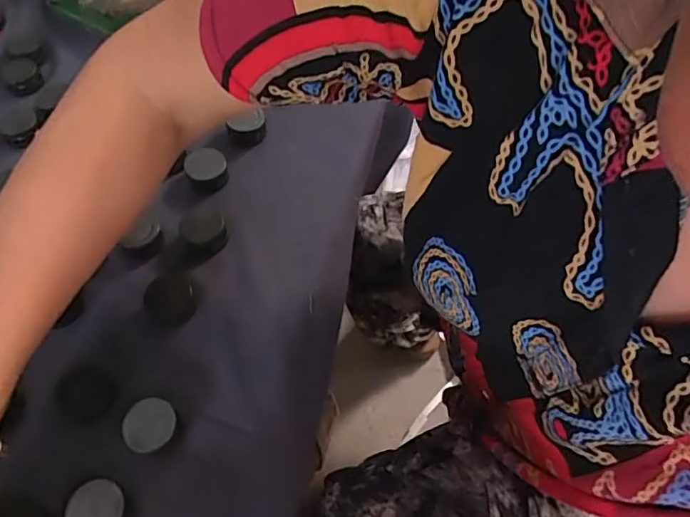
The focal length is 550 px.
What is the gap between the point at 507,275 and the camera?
0.433m

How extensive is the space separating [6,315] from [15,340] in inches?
0.53

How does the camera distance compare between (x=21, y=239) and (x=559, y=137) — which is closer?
(x=559, y=137)

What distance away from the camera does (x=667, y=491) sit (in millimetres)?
249

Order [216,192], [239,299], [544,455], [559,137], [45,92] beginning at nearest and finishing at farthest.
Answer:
[559,137], [544,455], [239,299], [216,192], [45,92]

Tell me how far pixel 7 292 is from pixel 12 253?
0.067ft

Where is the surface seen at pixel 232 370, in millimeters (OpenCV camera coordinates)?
(-75, 75, 368)

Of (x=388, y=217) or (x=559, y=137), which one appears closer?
(x=559, y=137)

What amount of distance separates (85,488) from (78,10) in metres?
0.461

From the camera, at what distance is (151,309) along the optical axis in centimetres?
38.1

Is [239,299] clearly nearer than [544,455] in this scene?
No

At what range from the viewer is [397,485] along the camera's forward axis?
376 millimetres

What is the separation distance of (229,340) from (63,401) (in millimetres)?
111

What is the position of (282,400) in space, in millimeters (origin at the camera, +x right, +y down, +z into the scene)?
(-41, 94, 367)

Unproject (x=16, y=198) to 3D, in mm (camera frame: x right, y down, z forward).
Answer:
(-167, -31, 282)

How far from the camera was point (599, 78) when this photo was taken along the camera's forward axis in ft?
0.653

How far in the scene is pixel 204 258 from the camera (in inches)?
16.34

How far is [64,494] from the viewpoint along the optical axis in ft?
1.079

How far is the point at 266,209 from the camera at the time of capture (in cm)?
43.2

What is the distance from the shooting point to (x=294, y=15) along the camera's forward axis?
24.9 cm

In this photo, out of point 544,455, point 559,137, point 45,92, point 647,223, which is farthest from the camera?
point 45,92

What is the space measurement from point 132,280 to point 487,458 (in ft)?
0.961

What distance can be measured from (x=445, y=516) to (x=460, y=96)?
0.899 ft
